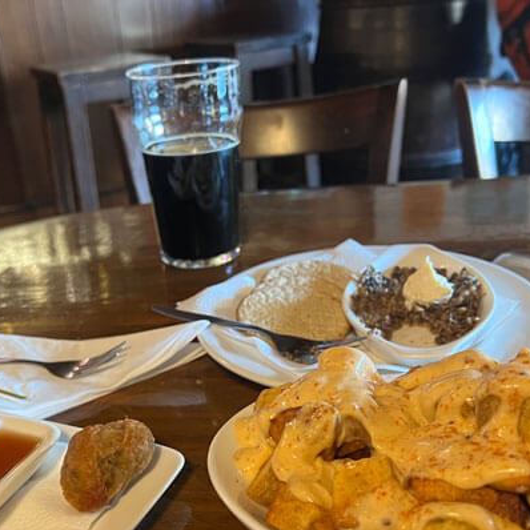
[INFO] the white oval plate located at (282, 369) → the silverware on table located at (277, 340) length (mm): 38
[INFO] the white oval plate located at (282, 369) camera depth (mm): 563
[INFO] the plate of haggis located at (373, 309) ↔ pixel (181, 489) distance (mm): 206
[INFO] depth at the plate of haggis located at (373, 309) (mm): 623
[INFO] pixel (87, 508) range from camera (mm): 460
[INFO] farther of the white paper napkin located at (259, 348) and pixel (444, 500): white paper napkin located at (259, 348)
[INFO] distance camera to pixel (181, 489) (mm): 491
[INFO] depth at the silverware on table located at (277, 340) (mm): 597
